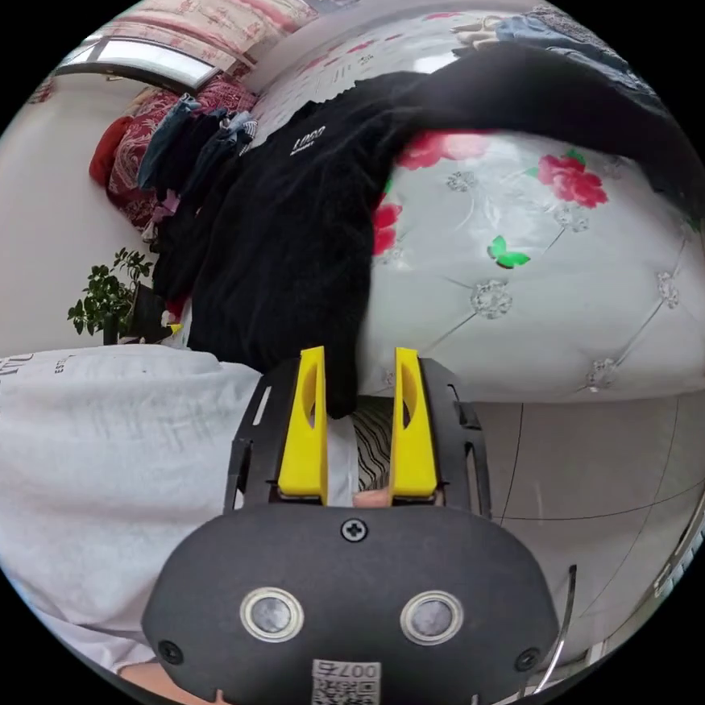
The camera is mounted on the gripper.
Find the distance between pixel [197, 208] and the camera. approx. 72.2 centimeters
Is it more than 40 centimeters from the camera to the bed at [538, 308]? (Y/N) N
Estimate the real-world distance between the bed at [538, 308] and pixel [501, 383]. approx. 8.1 centimeters
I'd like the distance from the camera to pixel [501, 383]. approx. 19.9 centimeters
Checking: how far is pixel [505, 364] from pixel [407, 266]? approx. 15.4 centimeters
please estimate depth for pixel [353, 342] approx. 27.4 centimeters
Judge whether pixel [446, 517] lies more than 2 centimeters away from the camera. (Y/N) Y
